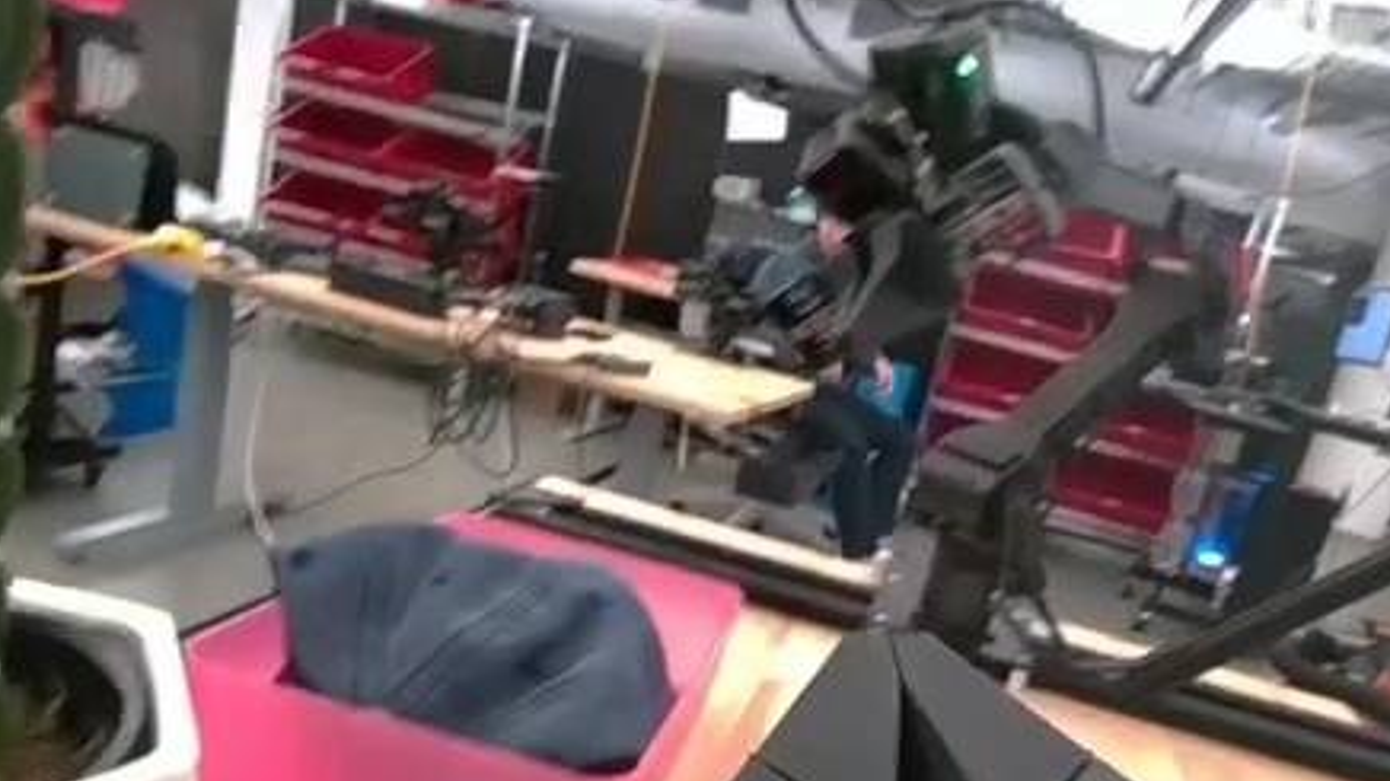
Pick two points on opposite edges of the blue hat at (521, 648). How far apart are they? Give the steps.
Physical span ~ 17.6 cm
Endpoints: (274, 576), (671, 693)
Span in pixels = sqrt((671 - 274)**2 + (693 - 576)**2) = 414 px
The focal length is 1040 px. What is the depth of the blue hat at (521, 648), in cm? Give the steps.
Distance from the camera = focal length * physical span / span in pixels = 1040 * 17.6 / 414 = 44.2 cm
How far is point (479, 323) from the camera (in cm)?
230.2
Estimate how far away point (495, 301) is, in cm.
246.9
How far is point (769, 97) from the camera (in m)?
5.363
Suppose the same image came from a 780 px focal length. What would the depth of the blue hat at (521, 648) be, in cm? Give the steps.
Distance from the camera = focal length * physical span / span in pixels = 780 * 17.6 / 414 = 33.2 cm
